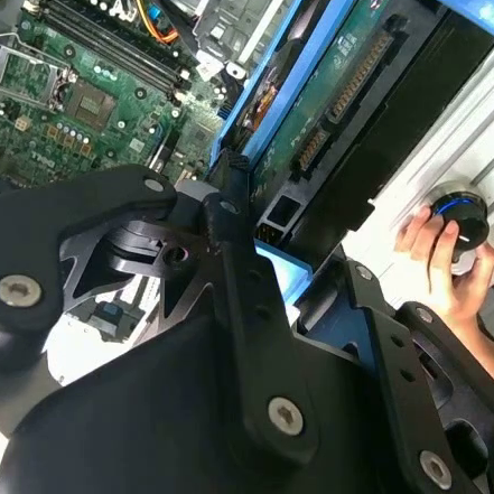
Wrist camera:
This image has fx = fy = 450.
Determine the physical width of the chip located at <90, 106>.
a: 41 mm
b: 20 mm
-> a
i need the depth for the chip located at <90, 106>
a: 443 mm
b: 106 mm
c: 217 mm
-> a
